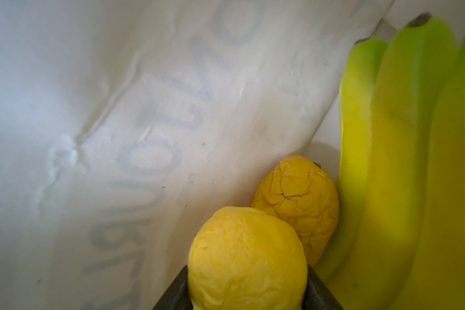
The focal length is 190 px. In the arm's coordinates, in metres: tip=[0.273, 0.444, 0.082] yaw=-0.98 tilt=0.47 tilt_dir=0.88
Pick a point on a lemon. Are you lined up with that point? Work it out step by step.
Lemon: at (242, 249)
Spot straight below the gripper: (243, 275)
Error right in the picture ~ 0.003 m
Error up in the picture ~ 0.022 m
Picture right, in the arm's axes = (cos(yaw), sin(yaw)) = (cos(-0.98), sin(-0.98)) = (0.557, -0.830)
Picture up, in the arm's axes = (-sin(yaw), cos(yaw)) = (0.830, 0.557)
Move = error right * picture right + error up * picture up = 0.003 * (0.557, -0.830) + 0.022 * (0.830, 0.557) = (0.020, 0.010) m
Target = tip + move = (0.273, 0.444) + (0.020, 0.010) = (0.293, 0.454) m
Distance to move = sqrt(0.020**2 + 0.010**2) = 0.022 m
Lined up (within 0.02 m)? 0.022 >= 0.02, so no
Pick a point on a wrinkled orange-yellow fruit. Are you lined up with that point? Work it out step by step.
Wrinkled orange-yellow fruit: at (298, 205)
Spot straight below the gripper: (243, 275)
Error right in the picture ~ 0.028 m
Error up in the picture ~ 0.032 m
Picture right, in the arm's axes = (cos(yaw), sin(yaw)) = (cos(-0.98), sin(-0.98)) = (0.557, -0.830)
Picture up, in the arm's axes = (-sin(yaw), cos(yaw)) = (0.830, 0.557)
Move = error right * picture right + error up * picture up = 0.028 * (0.557, -0.830) + 0.032 * (0.830, 0.557) = (0.042, -0.005) m
Target = tip + move = (0.273, 0.444) + (0.042, -0.005) = (0.315, 0.439) m
Distance to move = sqrt(0.042**2 + (-0.005)**2) = 0.042 m
Lined up (within 0.02 m)? 0.042 >= 0.02, so no
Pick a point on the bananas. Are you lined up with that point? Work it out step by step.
Bananas: at (403, 145)
Spot straight below the gripper: (243, 275)
Error right in the picture ~ 0.066 m
Error up in the picture ~ 0.058 m
Picture right, in the arm's axes = (cos(yaw), sin(yaw)) = (cos(-0.98), sin(-0.98)) = (0.557, -0.830)
Picture up, in the arm's axes = (-sin(yaw), cos(yaw)) = (0.830, 0.557)
Move = error right * picture right + error up * picture up = 0.066 * (0.557, -0.830) + 0.058 * (0.830, 0.557) = (0.085, -0.022) m
Target = tip + move = (0.273, 0.444) + (0.085, -0.022) = (0.358, 0.422) m
Distance to move = sqrt(0.085**2 + (-0.022)**2) = 0.088 m
Lined up (within 0.02 m)? 0.088 >= 0.02, so no
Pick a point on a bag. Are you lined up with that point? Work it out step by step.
Bag: at (112, 115)
Spot straight below the gripper: (243, 275)
Error right in the picture ~ -0.035 m
Error up in the picture ~ 0.067 m
Picture right, in the arm's axes = (cos(yaw), sin(yaw)) = (cos(-0.98), sin(-0.98)) = (0.557, -0.830)
Picture up, in the arm's axes = (-sin(yaw), cos(yaw)) = (0.830, 0.557)
Move = error right * picture right + error up * picture up = -0.035 * (0.557, -0.830) + 0.067 * (0.830, 0.557) = (0.036, 0.066) m
Target = tip + move = (0.273, 0.444) + (0.036, 0.066) = (0.309, 0.510) m
Distance to move = sqrt(0.036**2 + 0.066**2) = 0.075 m
Lined up (within 0.02 m)? 0.075 >= 0.02, so no
